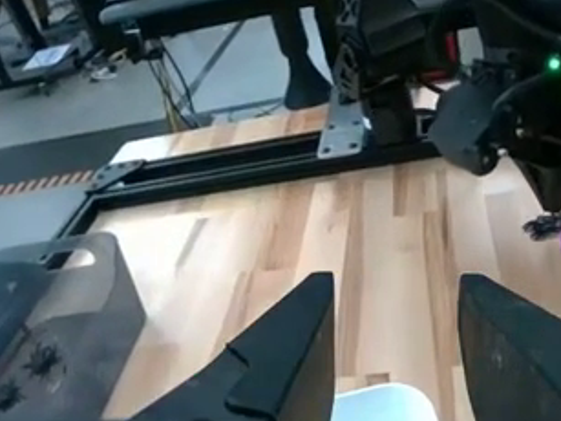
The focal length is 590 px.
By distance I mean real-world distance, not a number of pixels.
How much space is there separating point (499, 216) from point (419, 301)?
0.393 ft

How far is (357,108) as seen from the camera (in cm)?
71.0

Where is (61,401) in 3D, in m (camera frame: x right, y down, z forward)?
(-0.147, 0.130, 0.422)

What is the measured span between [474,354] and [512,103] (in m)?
0.327

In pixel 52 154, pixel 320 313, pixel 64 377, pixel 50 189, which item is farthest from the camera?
pixel 52 154

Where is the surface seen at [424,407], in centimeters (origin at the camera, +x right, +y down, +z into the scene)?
(7.2, 9.7, 28.9)

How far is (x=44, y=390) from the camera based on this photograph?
1.658ft

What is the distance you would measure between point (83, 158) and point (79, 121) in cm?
56.4

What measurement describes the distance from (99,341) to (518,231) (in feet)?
1.148

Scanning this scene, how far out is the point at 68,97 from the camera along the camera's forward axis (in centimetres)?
398.5

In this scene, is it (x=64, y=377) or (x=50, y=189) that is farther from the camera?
(x=50, y=189)

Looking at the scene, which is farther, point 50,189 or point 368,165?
point 50,189

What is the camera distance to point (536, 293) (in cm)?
42.5

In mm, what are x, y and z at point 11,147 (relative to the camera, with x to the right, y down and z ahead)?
(-1502, -358, 3504)

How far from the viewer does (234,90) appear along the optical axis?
3295mm

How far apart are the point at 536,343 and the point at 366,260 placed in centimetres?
44.6

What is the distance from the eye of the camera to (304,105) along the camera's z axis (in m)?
2.838

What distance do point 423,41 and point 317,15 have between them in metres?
0.375

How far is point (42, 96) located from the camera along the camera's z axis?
4179 millimetres

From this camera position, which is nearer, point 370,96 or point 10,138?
point 370,96

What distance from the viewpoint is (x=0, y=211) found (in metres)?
2.872

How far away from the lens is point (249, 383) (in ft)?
0.217

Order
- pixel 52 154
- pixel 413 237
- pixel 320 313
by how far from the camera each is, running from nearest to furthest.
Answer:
pixel 320 313, pixel 413 237, pixel 52 154
